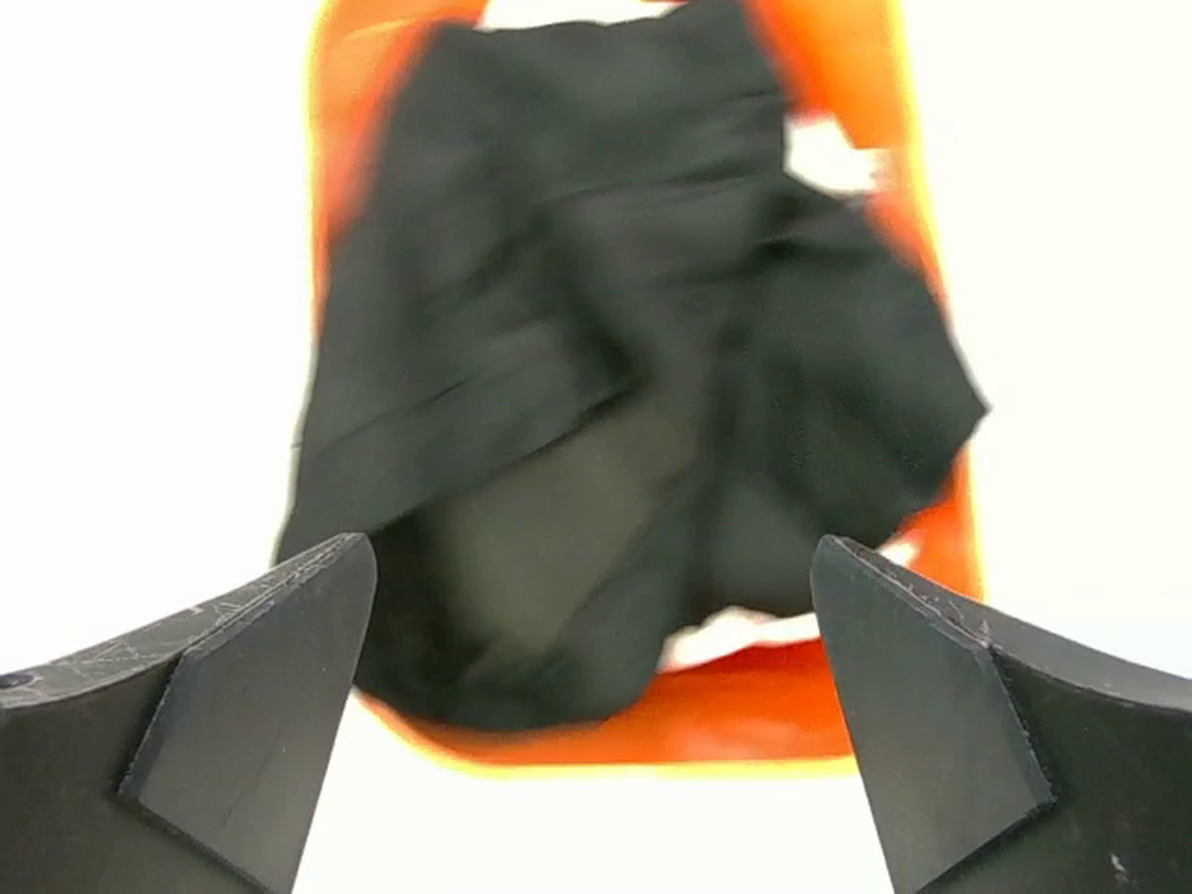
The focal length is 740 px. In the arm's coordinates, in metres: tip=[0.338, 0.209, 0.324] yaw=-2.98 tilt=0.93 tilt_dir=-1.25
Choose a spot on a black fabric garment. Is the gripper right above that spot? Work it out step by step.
Black fabric garment: at (663, 408)
Spot straight below the gripper: (661, 507)
Offset right in the picture ~ 0.001 m
Offset up in the picture ~ 0.041 m
Picture right, in the arm's axes = (cos(yaw), sin(yaw)) = (cos(-2.98), sin(-2.98)) = (-0.987, -0.161)
Picture up, in the arm's axes = (-sin(yaw), cos(yaw)) = (0.161, -0.987)
Move = offset right * picture right + offset up * picture up = 0.001 * (-0.987, -0.161) + 0.041 * (0.161, -0.987) = (0.006, -0.041) m
New position = tip + move = (0.338, 0.209) + (0.006, -0.041) = (0.344, 0.168) m
Distance to move = sqrt(0.006**2 + (-0.041)**2) = 0.041 m
Lined up (within 0.02 m)? 0.041 >= 0.02, so no
